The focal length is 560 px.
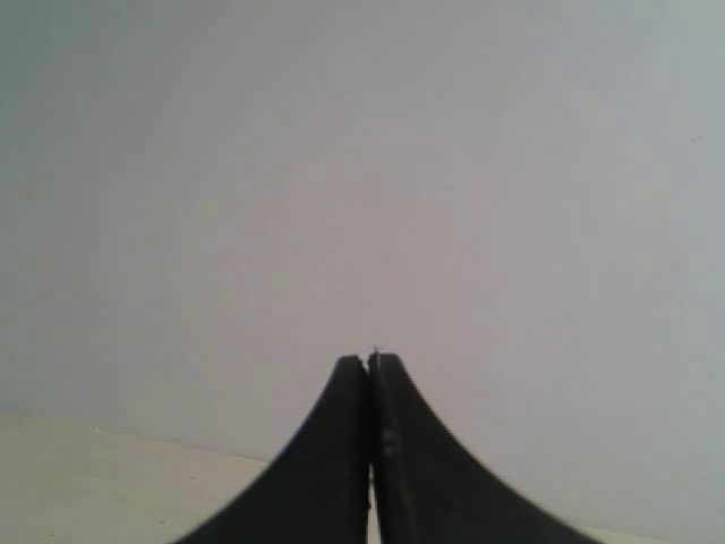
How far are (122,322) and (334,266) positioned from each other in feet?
0.81

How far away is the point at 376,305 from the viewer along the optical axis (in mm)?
664

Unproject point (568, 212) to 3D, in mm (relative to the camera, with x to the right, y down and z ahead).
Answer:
(248, -41, 668)

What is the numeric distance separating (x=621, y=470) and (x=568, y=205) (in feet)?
1.19

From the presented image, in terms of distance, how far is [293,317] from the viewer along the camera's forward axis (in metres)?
0.66

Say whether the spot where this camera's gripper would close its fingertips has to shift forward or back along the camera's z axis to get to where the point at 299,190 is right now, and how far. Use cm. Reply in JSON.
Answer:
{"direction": "forward", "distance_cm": 50.6}

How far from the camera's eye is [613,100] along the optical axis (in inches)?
25.61

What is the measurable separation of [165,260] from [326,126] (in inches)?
9.18

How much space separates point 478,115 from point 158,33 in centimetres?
35.2

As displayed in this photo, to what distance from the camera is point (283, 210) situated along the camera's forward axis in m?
0.63

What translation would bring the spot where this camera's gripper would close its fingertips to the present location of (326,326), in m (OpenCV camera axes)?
(-0.042, 0.063, 0.542)

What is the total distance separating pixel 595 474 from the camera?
735 mm

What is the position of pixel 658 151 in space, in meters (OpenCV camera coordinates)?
(0.355, -0.114, 0.671)

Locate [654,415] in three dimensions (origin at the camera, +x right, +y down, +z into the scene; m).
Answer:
(0.382, 0.219, 0.733)

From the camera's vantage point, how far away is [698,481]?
74.8 centimetres

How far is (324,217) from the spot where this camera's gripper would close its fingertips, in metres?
0.52

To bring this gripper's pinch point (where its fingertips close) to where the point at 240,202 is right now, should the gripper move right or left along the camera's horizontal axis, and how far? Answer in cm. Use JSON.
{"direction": "left", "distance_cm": 13.5}

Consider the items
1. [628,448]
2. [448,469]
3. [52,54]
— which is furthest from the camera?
[628,448]

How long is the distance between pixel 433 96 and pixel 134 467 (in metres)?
0.52

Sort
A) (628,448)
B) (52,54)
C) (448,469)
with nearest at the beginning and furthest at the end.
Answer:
1. (448,469)
2. (52,54)
3. (628,448)

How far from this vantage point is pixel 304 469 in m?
0.07

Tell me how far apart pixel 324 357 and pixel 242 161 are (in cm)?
24.7

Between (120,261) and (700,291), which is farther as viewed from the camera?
(700,291)

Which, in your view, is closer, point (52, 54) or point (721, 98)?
point (52, 54)

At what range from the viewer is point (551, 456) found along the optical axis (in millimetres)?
726

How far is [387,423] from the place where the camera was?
0.287 ft
